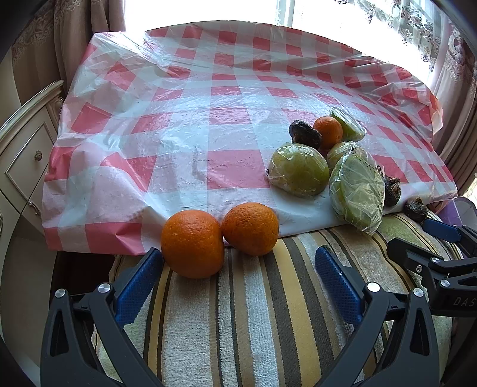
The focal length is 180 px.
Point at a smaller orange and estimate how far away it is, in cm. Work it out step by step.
Location: (250, 225)
Endpoints: (225, 215), (276, 239)
Size in pixels = sqrt((276 - 225)^2 + (239 - 215)^2) = 56 px
Physical size: about 3.5 cm
Distance = focal length * physical size / size in pixels = 180 * 3.5 / 56 = 11.2 cm
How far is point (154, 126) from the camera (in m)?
0.225
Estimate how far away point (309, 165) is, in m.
0.150
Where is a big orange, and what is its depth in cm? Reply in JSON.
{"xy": [191, 238], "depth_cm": 9.5}
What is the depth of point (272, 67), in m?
0.450
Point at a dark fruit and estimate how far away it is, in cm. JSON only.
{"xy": [302, 133], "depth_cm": 17.4}
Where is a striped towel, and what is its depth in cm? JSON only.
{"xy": [262, 323], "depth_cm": 8.2}
